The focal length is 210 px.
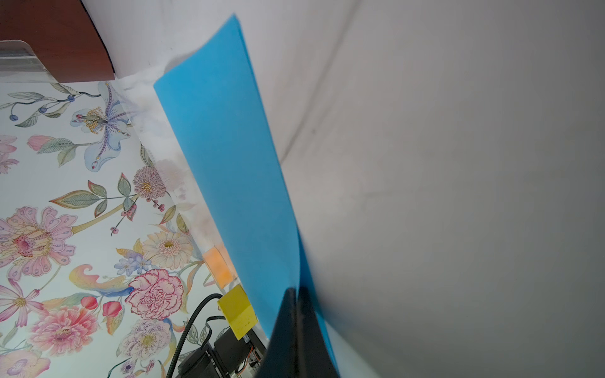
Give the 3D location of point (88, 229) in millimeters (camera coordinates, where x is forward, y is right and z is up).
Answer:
(533, -523, -120)

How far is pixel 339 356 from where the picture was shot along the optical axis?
9.8 centimetres

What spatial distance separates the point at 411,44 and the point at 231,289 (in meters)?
0.28

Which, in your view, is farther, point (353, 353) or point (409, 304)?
point (353, 353)

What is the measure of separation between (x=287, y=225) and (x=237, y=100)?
0.138 ft

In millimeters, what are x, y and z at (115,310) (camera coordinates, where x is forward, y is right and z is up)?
(568, -484, -333)

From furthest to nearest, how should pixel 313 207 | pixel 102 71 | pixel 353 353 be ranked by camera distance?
pixel 102 71 > pixel 353 353 > pixel 313 207

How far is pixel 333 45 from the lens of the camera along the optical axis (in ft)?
0.12

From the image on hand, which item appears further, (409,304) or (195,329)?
(195,329)

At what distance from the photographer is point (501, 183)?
0.03m

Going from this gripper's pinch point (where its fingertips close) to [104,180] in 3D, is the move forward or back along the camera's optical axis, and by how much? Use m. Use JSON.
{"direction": "forward", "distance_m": 0.455}

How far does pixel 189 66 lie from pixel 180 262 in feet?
2.36

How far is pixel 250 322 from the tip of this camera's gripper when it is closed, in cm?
20.5

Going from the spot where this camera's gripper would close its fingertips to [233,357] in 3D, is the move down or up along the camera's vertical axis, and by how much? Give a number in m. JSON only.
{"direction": "down", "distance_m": 0.269}

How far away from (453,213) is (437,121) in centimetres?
1.3

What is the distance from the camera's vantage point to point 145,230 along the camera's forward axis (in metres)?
0.60

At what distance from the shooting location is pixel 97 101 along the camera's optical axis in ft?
1.76

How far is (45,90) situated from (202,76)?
0.70 metres

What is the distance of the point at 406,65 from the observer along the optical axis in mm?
28

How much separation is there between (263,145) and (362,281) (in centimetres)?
4.6

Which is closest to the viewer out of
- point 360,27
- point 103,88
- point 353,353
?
point 360,27

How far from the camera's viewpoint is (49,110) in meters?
0.49

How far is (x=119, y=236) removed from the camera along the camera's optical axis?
1.870 ft

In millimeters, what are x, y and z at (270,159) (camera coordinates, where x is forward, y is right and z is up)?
(65, -8, 6)

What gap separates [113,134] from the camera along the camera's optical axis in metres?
0.56

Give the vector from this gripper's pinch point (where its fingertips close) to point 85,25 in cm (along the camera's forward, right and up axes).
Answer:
(16.1, -25.3, 22.5)
